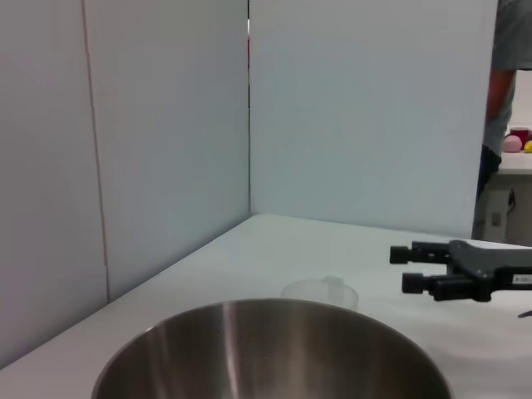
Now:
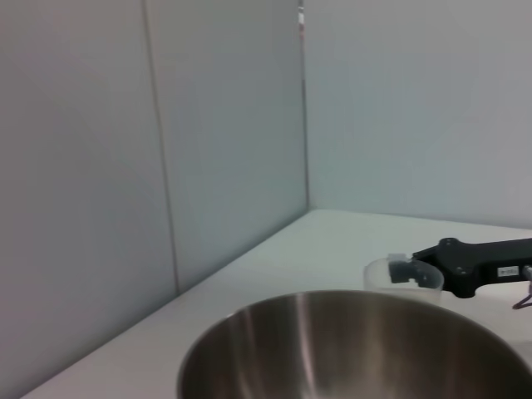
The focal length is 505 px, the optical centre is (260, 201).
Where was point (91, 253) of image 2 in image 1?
[12, 260]
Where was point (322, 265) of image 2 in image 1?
[258, 271]
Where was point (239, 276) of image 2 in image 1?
[174, 283]
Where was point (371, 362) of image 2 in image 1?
[296, 370]
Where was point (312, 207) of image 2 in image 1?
[253, 212]
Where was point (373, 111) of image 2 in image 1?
[313, 119]
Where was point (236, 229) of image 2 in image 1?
[173, 234]
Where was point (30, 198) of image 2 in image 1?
out of view
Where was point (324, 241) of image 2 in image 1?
[263, 246]
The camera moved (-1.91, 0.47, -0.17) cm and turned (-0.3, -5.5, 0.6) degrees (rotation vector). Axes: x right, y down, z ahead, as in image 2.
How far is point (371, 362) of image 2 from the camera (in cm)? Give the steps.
Match in image 1: (296, 370)
Lens distortion: small
Without the rotation = (296, 370) rotated by (0.3, 5.5, -0.6) degrees = (347, 368)
Parallax in x = 347 − 371 = -24 px
Pixels from centre = 347 − 260 = 87 px
Depth = (focal length × move right − pixels from centre × move ahead) ÷ parallax = (505 × (-1.91) − 87 × (-0.17)) ÷ (-24) = (-964.55 − (-14.79)) ÷ (-24) = -949.76 ÷ (-24) = 39.6 cm
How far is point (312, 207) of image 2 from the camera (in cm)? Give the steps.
Match in image 1: (253, 212)
Lens distortion: small
Without the rotation = (253, 212) rotated by (0.3, 5.5, -0.6) degrees = (302, 209)
Parallax in x = 302 − 312 = -10 px
Pixels from centre = 302 − 260 = 42 px
Depth = (focal length × move right − pixels from centre × move ahead) ÷ parallax = (505 × (-1.91) − 42 × (-0.17)) ÷ (-10) = (-964.55 − (-7.14)) ÷ (-10) = -957.41 ÷ (-10) = 95.7 cm
